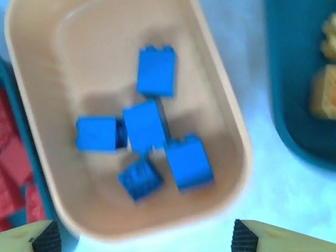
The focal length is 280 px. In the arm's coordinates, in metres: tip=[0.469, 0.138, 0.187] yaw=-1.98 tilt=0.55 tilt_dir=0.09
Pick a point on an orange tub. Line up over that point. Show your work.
Orange tub: at (25, 61)
Spot straight below the gripper: (194, 174)
Gap right in the image ≈ -0.157 m
Gap up in the image ≈ 0.104 m
Image right, in the arm's axes = (cos(yaw), sin(yaw)) = (cos(-1.98), sin(-1.98)) = (-0.398, -0.917)
Image up, in the arm's axes = (-sin(yaw), cos(yaw)) = (0.917, -0.398)
Move = gap right × image right + gap up × image up = -0.157 × (-0.398, -0.917) + 0.104 × (0.917, -0.398) = (0.158, 0.103) m
New position = tip + move = (0.469, 0.138) + (0.158, 0.103) = (0.627, 0.241) m
Distance to move = √(0.158² + 0.103²) = 0.189 m
Lined up before moving (within 0.02 m)? 0.189 ≥ 0.02, so no
